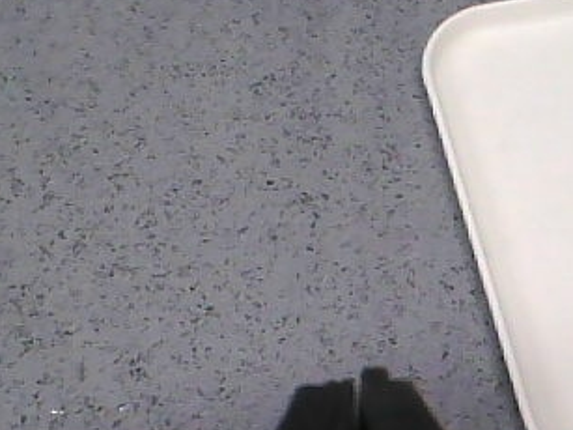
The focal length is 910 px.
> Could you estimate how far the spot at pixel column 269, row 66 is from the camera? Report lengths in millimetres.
approximately 422 millimetres
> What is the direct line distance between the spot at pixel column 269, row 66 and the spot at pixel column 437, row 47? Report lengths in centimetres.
approximately 7.7 centimetres
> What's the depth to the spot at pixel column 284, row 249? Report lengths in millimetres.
approximately 375 millimetres
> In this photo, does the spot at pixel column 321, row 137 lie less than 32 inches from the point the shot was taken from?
yep
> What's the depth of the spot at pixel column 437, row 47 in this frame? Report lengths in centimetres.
approximately 40.9 centimetres
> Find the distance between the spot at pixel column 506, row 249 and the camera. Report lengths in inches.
approximately 14.3 inches
